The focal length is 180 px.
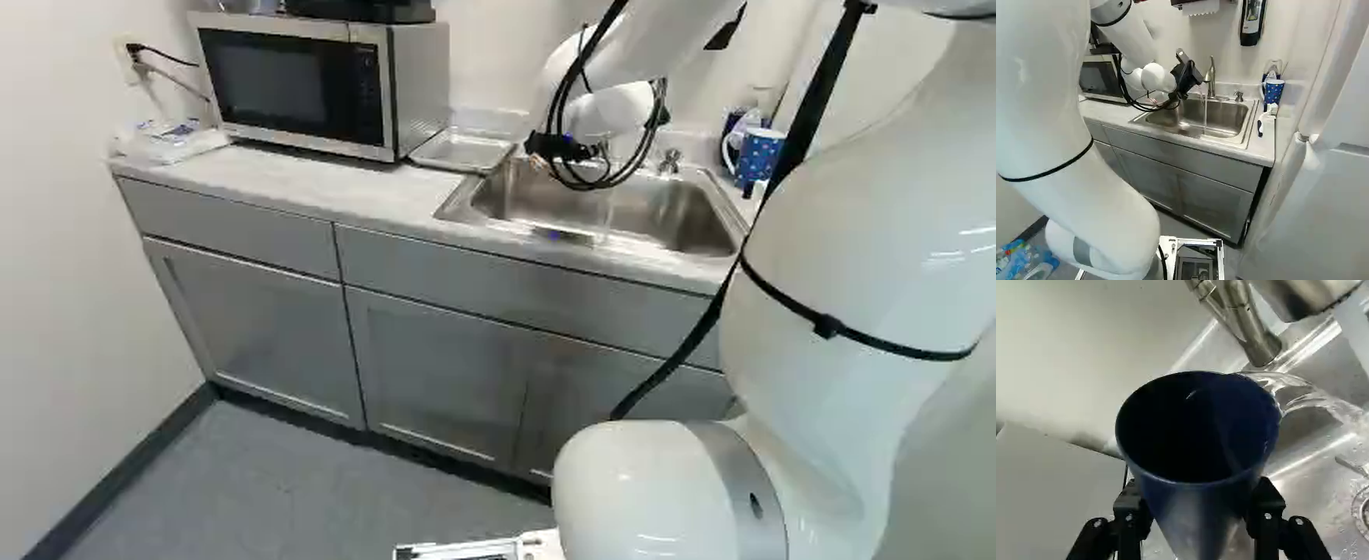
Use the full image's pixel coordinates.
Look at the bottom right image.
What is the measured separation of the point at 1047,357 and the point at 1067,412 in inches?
6.01

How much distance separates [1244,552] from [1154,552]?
18.3 centimetres

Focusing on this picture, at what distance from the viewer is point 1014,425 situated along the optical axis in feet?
1.465

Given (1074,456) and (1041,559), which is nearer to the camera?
(1041,559)

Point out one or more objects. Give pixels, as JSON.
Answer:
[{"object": "dark blue cup", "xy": [1202, 510]}]

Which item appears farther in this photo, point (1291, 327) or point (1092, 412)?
point (1092, 412)

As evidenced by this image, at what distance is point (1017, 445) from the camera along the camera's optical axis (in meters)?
0.426

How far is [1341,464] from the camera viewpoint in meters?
0.335

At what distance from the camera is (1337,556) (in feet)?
0.909

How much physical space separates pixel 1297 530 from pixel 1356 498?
0.323 meters

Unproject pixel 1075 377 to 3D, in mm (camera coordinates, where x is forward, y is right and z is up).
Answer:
(456, -246, 96)

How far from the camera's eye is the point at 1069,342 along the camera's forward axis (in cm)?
40.3

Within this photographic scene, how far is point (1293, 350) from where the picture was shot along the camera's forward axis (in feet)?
0.947

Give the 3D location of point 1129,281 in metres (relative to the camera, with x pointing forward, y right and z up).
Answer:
(0.342, -0.089, 0.234)

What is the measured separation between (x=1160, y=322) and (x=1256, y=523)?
38.8cm

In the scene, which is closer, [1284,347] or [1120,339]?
[1284,347]

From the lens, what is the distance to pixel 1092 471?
48.9 cm

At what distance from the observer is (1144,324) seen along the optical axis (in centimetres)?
38.8
